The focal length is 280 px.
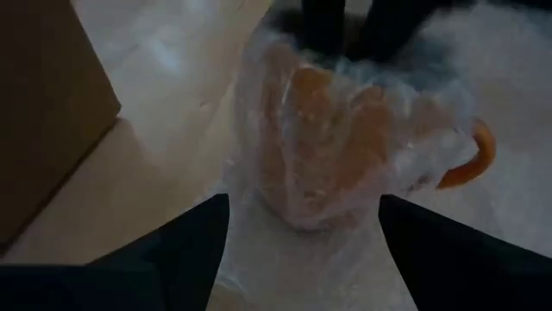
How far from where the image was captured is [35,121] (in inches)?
6.67

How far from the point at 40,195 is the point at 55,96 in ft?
0.21

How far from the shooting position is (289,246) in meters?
0.17

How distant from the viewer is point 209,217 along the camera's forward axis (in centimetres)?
8.3

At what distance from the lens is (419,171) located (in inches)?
5.05

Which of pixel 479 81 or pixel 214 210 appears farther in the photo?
pixel 479 81

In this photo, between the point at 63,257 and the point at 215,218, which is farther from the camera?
the point at 63,257

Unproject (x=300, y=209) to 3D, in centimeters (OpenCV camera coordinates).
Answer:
(1.2, 2.8, 15.1)

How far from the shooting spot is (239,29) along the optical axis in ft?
1.21

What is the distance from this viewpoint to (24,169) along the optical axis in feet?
0.55

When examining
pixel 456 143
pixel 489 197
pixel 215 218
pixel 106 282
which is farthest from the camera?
pixel 489 197

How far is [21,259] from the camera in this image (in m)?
0.16

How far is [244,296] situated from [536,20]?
0.54 m

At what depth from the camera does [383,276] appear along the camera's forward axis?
0.527 ft

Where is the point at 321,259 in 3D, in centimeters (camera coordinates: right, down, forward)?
(2.6, 6.1, 16.6)

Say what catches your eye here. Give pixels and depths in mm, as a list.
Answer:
- orange mug (346, 148): 121 mm

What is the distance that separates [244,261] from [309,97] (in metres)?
0.10

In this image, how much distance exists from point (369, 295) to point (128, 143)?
206 mm
